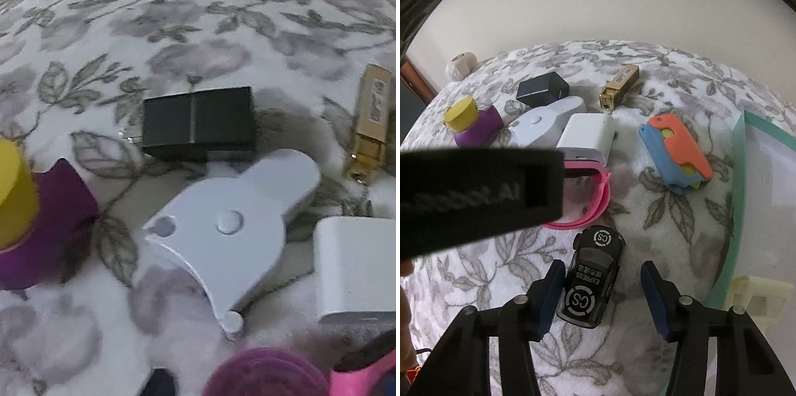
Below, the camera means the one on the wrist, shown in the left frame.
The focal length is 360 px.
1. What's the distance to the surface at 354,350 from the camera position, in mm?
Around 135 millimeters.
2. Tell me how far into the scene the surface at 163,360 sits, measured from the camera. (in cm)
14.5 centimeters or so.
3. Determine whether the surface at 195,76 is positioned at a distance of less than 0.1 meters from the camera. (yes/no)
no
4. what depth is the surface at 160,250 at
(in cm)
15.8 centimeters.
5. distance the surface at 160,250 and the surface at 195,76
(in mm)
123 millimeters or so.
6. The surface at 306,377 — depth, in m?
0.112 meters, roughly.
